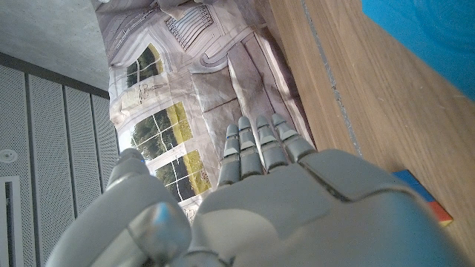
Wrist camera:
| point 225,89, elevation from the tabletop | 10.1 in |
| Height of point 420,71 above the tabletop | 0.0 in |
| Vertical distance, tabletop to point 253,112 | 6.9 in |
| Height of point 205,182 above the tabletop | 16.3 in |
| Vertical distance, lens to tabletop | 5.8 in |
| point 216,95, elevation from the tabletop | 11.7 in |
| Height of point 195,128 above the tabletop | 15.7 in |
